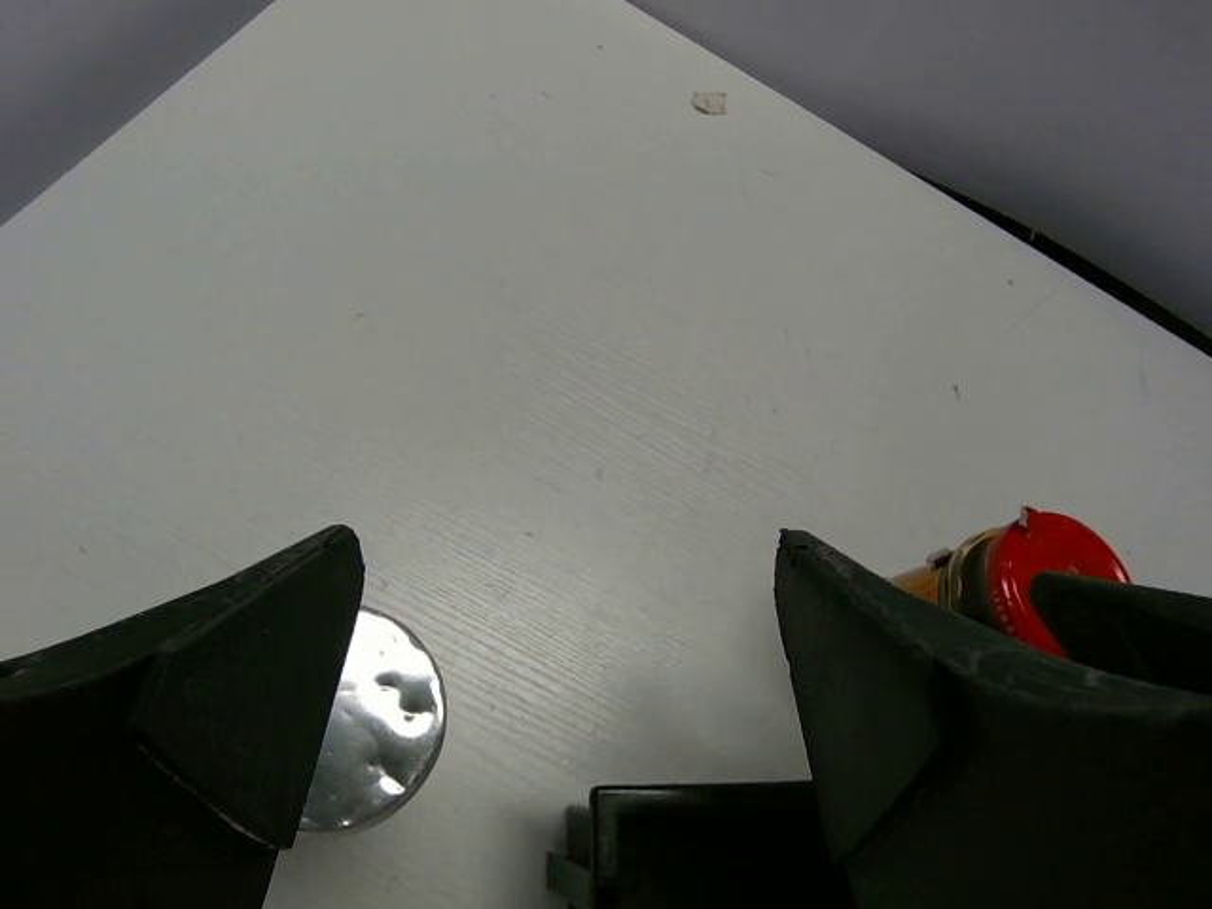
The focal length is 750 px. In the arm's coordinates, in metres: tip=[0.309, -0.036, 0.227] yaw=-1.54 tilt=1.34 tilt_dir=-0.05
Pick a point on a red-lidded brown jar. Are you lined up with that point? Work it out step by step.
Red-lidded brown jar: pixel (978, 578)
Going straight down, the gripper lands at: (440, 693)
Gap right in the picture ≈ 0.190 m
Gap up in the picture ≈ 0.034 m
Picture right, in the arm's axes = (cos(yaw), sin(yaw)) = (cos(-1.54), sin(-1.54)) = (0.031, -1.000)
Picture up, in the arm's axes = (-sin(yaw), cos(yaw)) = (1.000, 0.031)
Move = gap right · picture right + gap up · picture up = 0.190 · (0.031, -1.000) + 0.034 · (1.000, 0.031) = (0.040, -0.189) m
Goal = tip + move = (0.309, -0.036) + (0.040, -0.189) = (0.349, -0.225) m
Distance to move = √(0.040² + (-0.189)²) = 0.193 m
Lined up (within 0.02 m)? 0.193 ≥ 0.02, so no
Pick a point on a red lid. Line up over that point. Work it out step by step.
Red lid: pixel (1046, 540)
Going straight down, the gripper lands at: (440, 693)
Gap right in the picture ≈ 0.213 m
Gap up in the picture ≈ 0.046 m
Picture right, in the arm's axes = (cos(yaw), sin(yaw)) = (cos(-1.54), sin(-1.54)) = (0.031, -1.000)
Picture up, in the arm's axes = (-sin(yaw), cos(yaw)) = (1.000, 0.031)
Move = gap right · picture right + gap up · picture up = 0.213 · (0.031, -1.000) + 0.046 · (1.000, 0.031) = (0.053, -0.212) m
Goal = tip + move = (0.309, -0.036) + (0.053, -0.212) = (0.362, -0.248) m
Distance to move = √(0.053² + (-0.212)²) = 0.219 m
Lined up to begin with (within 0.02 m)? 0.219 ≥ 0.02, so no
